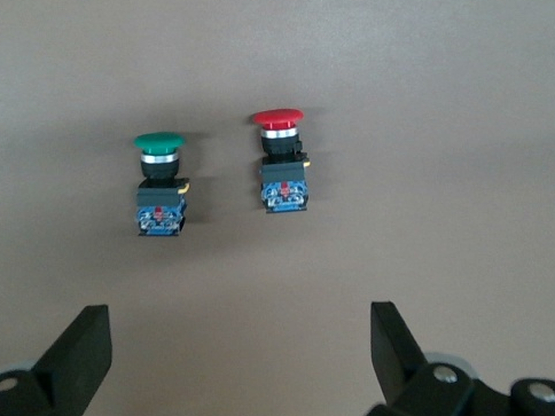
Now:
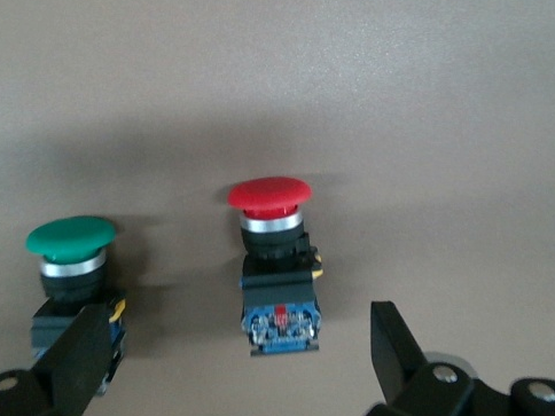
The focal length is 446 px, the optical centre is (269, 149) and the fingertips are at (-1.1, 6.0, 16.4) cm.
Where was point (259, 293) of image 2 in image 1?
[271, 174]
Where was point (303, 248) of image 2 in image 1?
[298, 149]
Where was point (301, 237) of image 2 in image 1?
[297, 142]
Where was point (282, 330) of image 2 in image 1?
[285, 197]
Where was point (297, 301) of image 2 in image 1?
[294, 180]
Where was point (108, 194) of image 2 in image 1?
[177, 119]
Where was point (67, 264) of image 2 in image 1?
[157, 155]
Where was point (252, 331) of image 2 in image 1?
[267, 198]
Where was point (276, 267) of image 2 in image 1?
[282, 159]
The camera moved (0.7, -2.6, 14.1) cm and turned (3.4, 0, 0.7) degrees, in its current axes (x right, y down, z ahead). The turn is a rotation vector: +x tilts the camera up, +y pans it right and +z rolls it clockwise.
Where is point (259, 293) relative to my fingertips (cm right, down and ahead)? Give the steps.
Match in image 1: (271, 174)
Lens distortion: small
With the camera's turn undone = (271, 174) rotated by (-3.4, 0, -0.7) degrees = (271, 201)
Shift in y = 201 - 293 = -92 px
Pixels from centre = 201 - 149 = 52 px
Depth = (focal length × move down - pixels from centre × move ahead) / shift = (446 × (-2.6) - 52 × 14.1) / (-92) = (-1159.6 - 733.2) / (-92) = -1892.8 / (-92) = 20.6 cm
Right of the camera = (x - centre x) × depth / focal length = (259 - 269) × 20.6 / 446 = -0.5 cm
Down from the camera = (y - centre y) × depth / focal length = (293 - 149) × 20.6 / 446 = 6.7 cm
Offset = (right, down, depth) - fingertips = (-0.5, 6.7, 20.6) - (-1.1, 6.0, 16.4) = (0.6, 0.7, 4.2) cm
Between the fingers? no
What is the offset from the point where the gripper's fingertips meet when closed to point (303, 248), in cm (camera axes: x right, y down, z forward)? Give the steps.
Match in image 1: (298, 149)
Lens distortion: small
With the camera's turn undone = (298, 149) rotated by (-3.4, 0, -0.7) degrees = (298, 175)
Shift in y = 175 - 248 = -73 px
Pixels from centre = 175 - 149 = 26 px
Depth = (focal length × move down - pixels from centre × move ahead) / shift = (446 × (-2.6) - 26 × 14.1) / (-73) = (-1159.6 - 366.6) / (-73) = -1526.2 / (-73) = 20.9 cm
Right of the camera = (x - centre x) × depth / focal length = (303 - 269) × 20.9 / 446 = 1.6 cm
Down from the camera = (y - centre y) × depth / focal length = (248 - 149) × 20.9 / 446 = 4.6 cm
Offset = (right, down, depth) - fingertips = (1.6, 4.6, 20.9) - (-1.1, 6.0, 16.4) = (2.7, -1.4, 4.5) cm
Between the fingers? no
